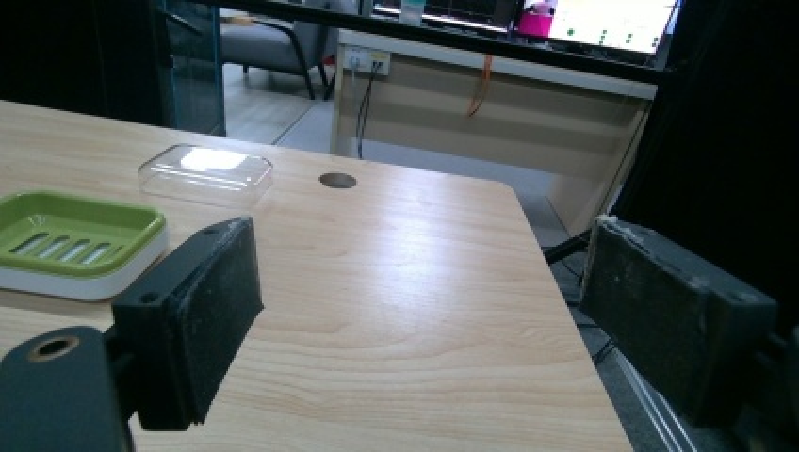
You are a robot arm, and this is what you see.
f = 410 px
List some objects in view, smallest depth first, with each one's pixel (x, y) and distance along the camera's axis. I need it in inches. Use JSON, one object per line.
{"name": "green soap dish", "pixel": [51, 243], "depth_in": 13.0}
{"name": "clear plastic lid", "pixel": [196, 174], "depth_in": 16.8}
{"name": "orange cable", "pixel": [487, 66], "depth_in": 55.5}
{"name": "white power socket", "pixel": [357, 59], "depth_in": 56.3}
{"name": "pink object", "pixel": [530, 23], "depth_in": 64.5}
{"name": "gray armchair", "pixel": [296, 48], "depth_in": 109.1}

